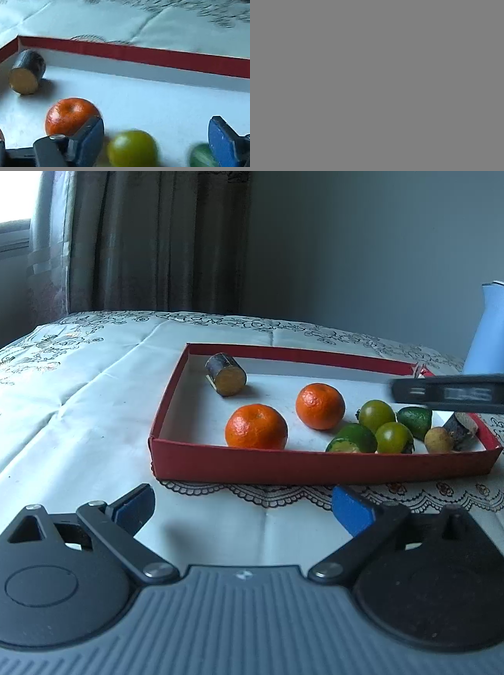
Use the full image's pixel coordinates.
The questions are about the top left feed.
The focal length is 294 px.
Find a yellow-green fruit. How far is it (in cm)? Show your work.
Pixel: (133, 149)
Endpoints: (110, 140), (158, 162)
Size in pixels = √((158 - 110)² + (162 - 140)²) = 53 px
Actual size ≈ 3.6 cm
Distance = focal length · actual size / size in pixels = 294 · 3.6 / 53 = 20.0 cm
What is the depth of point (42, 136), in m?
0.23
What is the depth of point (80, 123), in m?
0.20
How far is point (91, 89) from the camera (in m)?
0.29
